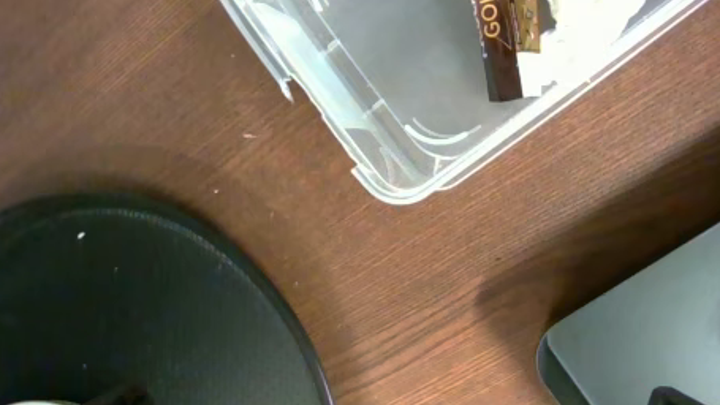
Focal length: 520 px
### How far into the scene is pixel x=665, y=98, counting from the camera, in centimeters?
Depth: 28.4cm.

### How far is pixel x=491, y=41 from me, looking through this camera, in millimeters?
Depth: 274mm.

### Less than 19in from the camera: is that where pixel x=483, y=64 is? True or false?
true

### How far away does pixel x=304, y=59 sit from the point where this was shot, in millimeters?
It's roughly 268mm from the lens.

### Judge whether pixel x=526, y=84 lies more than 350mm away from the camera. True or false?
false

